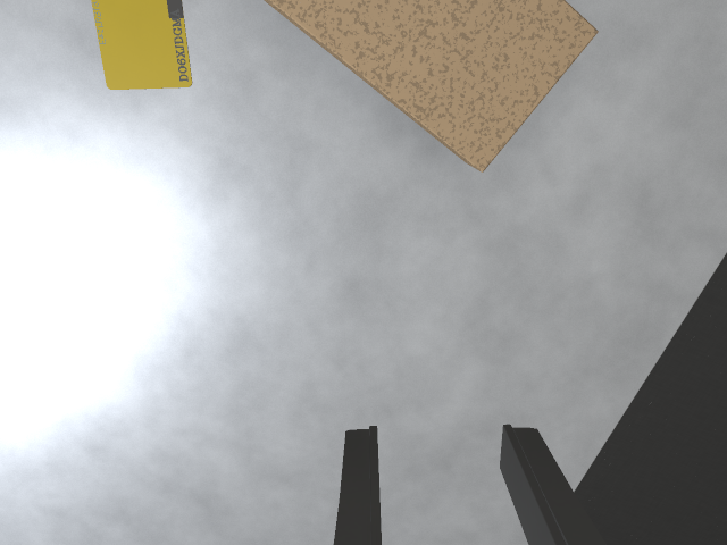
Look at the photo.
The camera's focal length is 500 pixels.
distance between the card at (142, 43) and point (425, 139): 0.183 m.
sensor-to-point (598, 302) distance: 0.356 m.
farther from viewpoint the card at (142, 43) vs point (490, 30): The card at (142, 43).
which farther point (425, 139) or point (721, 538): Point (721, 538).
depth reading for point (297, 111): 0.318 m.
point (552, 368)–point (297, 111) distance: 0.257 m.
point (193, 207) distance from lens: 0.338 m.
